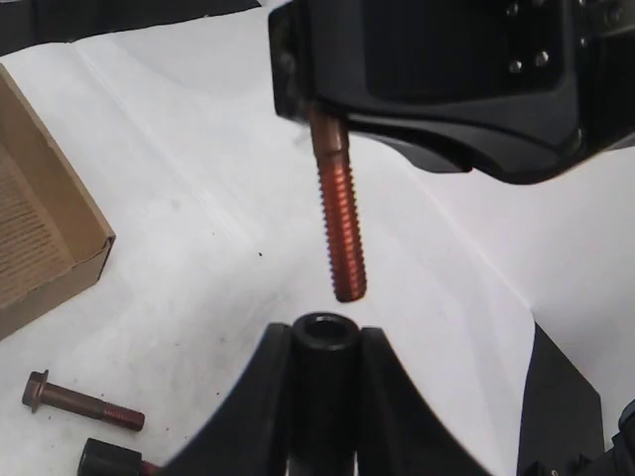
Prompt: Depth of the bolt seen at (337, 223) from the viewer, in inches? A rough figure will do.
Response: 4 inches

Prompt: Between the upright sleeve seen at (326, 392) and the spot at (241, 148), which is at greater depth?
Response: The spot at (241, 148)

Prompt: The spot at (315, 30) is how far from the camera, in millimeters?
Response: 90 millimeters

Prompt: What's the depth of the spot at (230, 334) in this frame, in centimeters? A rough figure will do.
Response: 33 centimeters

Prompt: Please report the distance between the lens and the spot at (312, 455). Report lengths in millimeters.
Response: 99 millimeters

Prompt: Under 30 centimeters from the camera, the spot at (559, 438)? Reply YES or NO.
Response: NO

